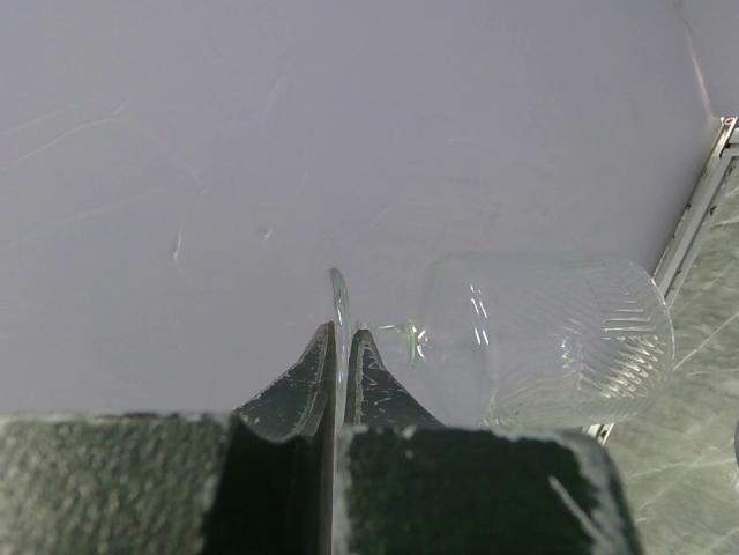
(1) does the camera sit more than 200 millimetres from the surface at (275, 391)
Yes or no?
Solution: no
(2) does the camera sit more than 200 millimetres from the surface at (704, 438)
Yes or no?
Solution: yes
(3) does the camera sit more than 100 millimetres from the surface at (92, 160)
Yes or no?
Solution: yes
